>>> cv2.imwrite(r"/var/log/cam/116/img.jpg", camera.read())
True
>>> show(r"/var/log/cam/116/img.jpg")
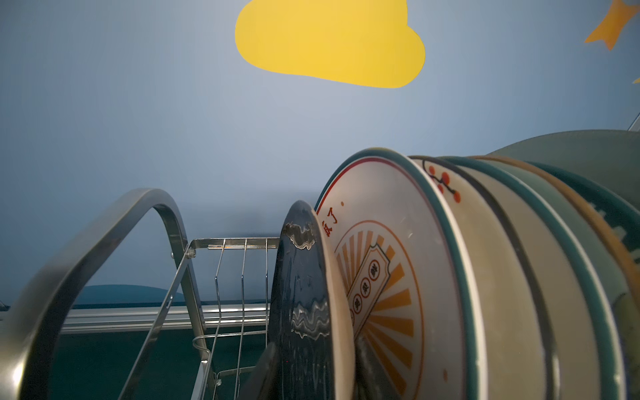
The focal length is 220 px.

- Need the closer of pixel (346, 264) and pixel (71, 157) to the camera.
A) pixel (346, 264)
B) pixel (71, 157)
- A
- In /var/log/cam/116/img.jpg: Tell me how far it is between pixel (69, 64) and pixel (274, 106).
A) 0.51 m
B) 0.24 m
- B
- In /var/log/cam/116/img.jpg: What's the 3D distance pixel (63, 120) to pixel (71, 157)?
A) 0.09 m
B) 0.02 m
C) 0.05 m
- C
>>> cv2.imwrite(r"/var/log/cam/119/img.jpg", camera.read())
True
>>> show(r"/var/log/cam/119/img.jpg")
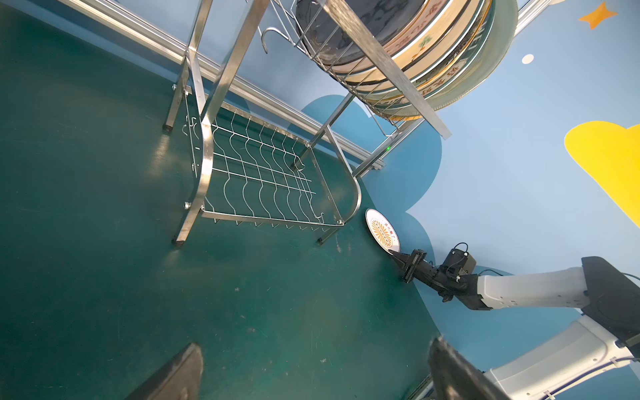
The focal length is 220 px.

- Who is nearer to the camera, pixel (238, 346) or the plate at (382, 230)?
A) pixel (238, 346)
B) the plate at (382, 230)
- A
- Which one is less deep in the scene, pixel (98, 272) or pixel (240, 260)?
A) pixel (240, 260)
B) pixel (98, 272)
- B
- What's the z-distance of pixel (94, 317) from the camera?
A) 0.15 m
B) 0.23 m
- B
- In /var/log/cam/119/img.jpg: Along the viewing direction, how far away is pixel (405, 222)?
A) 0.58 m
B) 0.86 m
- B
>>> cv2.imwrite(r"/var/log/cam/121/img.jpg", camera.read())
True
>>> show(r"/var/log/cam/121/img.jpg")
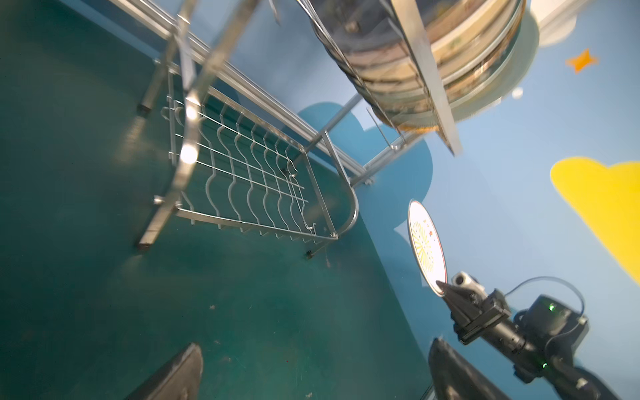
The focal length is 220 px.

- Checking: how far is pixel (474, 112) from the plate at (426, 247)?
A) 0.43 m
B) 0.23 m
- B
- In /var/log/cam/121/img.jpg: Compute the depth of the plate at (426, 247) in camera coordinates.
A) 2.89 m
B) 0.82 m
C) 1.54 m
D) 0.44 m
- D
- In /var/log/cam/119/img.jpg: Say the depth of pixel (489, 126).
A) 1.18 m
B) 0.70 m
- B
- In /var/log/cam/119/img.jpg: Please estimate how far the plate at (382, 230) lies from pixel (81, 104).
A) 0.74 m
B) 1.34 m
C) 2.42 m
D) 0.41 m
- A
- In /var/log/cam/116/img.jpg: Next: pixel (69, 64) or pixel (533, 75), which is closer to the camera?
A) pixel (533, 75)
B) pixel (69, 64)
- B
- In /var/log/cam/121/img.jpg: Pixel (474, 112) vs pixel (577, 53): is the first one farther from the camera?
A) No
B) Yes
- A
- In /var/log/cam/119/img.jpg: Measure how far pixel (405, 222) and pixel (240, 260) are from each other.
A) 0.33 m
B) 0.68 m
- B
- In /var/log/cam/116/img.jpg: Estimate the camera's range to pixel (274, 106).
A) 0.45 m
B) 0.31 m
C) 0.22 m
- B
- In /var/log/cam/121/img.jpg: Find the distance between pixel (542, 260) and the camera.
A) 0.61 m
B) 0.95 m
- A
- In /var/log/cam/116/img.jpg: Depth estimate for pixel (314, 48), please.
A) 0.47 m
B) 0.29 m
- B
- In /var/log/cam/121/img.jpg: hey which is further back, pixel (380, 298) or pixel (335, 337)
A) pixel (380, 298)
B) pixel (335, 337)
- A
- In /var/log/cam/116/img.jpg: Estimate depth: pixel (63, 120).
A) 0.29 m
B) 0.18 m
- A
